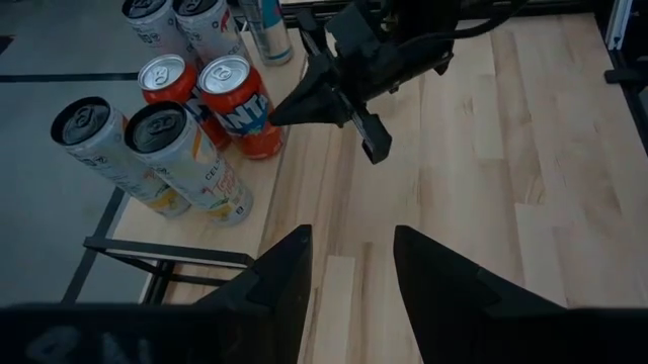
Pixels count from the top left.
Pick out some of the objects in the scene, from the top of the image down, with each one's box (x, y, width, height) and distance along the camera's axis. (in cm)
1. white beverage can: [173, 0, 76, 65]; 35.3 cm
2. white beverage can: [122, 0, 82, 70]; 36.1 cm
3. black metal shelf frame: [0, 0, 648, 304]; 50.4 cm
4. white beverage can: [51, 97, 138, 120]; 28.1 cm
5. white beverage can: [125, 101, 128, 125]; 26.2 cm

